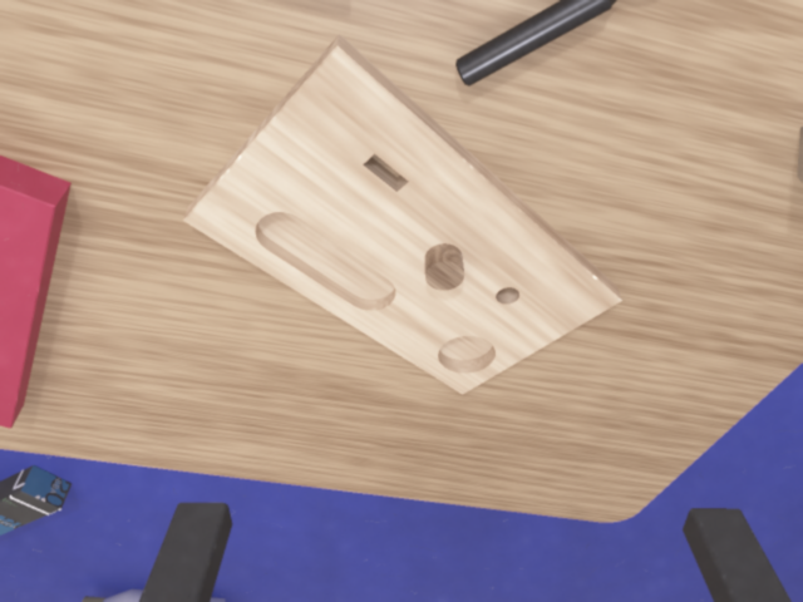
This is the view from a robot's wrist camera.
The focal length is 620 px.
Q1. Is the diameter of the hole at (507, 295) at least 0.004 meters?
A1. Yes.

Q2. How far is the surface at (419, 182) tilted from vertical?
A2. 90°.

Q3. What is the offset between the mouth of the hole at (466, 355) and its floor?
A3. 0.007 meters.

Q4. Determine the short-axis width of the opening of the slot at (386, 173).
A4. 0.005 meters.

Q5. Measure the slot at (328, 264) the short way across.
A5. 0.018 meters.

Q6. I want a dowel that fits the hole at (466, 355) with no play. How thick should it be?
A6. 0.023 meters.

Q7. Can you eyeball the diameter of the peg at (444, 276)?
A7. 0.013 meters.

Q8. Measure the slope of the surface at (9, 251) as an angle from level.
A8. 0°.

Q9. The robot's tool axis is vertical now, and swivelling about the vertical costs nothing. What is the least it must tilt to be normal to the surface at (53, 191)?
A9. 90°.

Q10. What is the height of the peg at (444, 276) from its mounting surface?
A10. 0.009 meters.

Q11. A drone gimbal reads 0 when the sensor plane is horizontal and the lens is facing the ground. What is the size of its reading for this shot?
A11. 45°.

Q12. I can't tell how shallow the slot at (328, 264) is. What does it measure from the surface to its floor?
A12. 0.006 meters.

